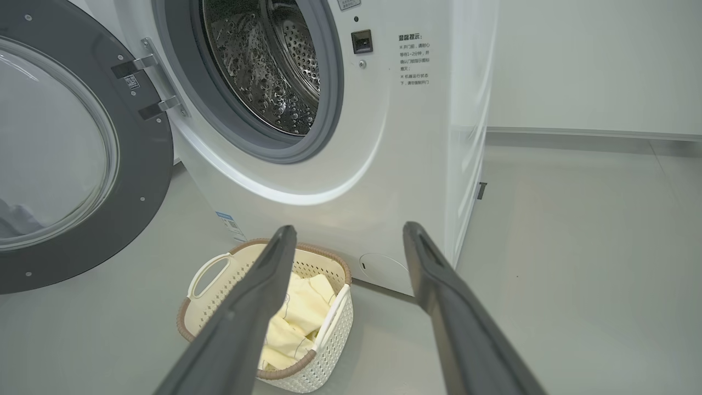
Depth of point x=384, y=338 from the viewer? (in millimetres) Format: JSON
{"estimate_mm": 498}
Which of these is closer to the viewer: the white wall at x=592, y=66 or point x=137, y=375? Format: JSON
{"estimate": "point x=137, y=375"}
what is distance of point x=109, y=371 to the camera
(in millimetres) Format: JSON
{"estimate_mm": 552}
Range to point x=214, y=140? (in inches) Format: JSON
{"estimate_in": 20.9}
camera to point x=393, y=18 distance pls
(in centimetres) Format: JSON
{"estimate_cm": 24.3}
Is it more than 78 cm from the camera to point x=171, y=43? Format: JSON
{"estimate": false}
